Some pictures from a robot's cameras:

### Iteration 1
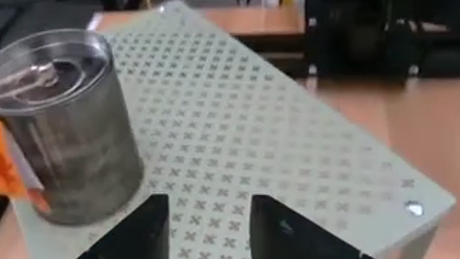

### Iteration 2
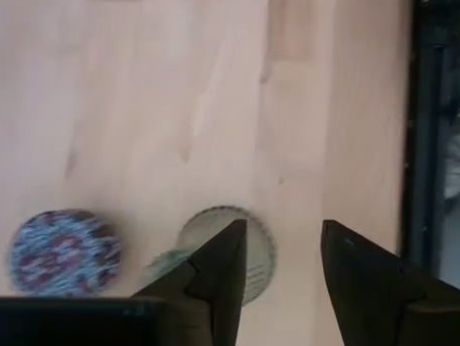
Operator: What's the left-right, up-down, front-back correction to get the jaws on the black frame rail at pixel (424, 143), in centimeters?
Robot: 9.9 to the right, 0.5 up and 10.7 forward
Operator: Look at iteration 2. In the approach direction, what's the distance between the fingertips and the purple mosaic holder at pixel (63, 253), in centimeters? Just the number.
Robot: 7.0
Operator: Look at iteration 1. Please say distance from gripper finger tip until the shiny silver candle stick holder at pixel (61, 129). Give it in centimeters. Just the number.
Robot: 13.6
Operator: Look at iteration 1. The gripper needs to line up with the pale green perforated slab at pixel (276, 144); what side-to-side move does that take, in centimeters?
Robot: 6.1 to the right
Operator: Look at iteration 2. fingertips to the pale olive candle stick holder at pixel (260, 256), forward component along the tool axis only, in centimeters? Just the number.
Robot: 9.5
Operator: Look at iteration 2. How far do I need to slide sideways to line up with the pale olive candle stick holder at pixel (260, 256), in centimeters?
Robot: 0.5 to the left
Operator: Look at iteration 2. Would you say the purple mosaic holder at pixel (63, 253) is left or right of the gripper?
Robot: left
